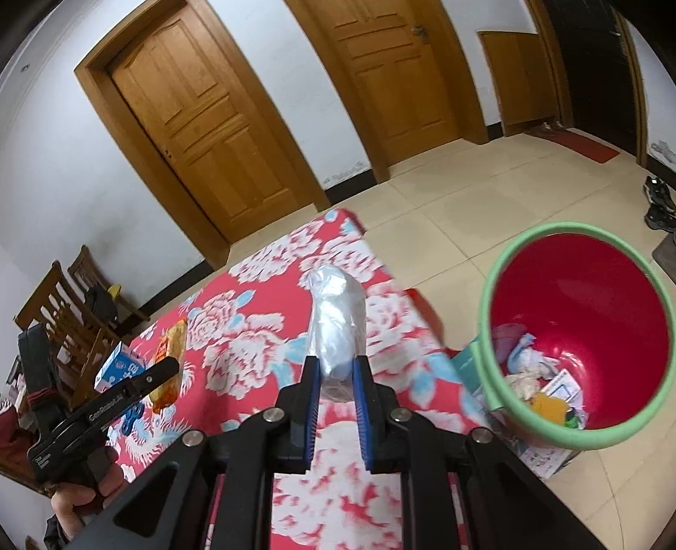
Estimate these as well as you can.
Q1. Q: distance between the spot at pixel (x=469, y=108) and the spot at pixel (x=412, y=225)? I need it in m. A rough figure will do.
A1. roughly 1.2 m

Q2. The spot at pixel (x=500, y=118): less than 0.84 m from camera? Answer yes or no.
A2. no

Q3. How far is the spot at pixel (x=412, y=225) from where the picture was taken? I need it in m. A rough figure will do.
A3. roughly 1.3 m

